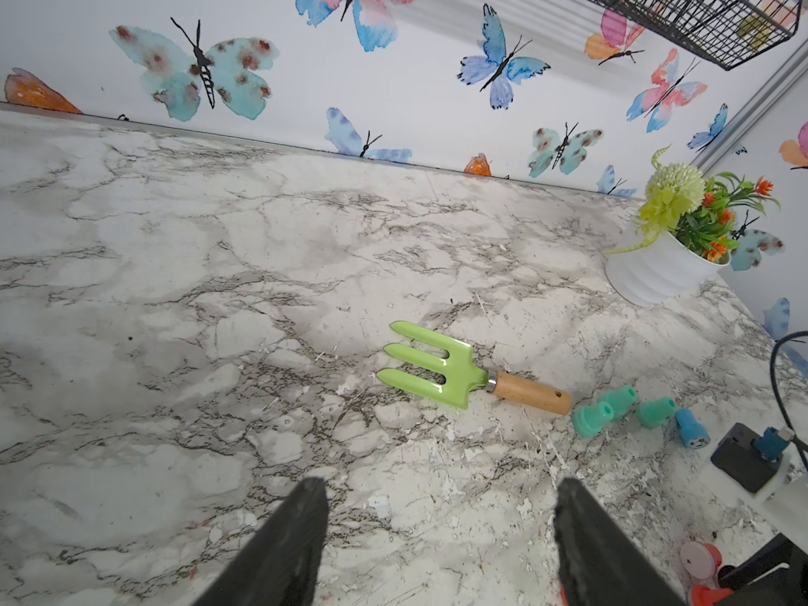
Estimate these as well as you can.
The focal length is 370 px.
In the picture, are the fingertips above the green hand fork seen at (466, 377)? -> no
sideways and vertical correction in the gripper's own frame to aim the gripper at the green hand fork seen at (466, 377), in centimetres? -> 2.9 centimetres right and 15.2 centimetres down
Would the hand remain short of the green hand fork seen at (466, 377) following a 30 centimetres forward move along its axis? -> no
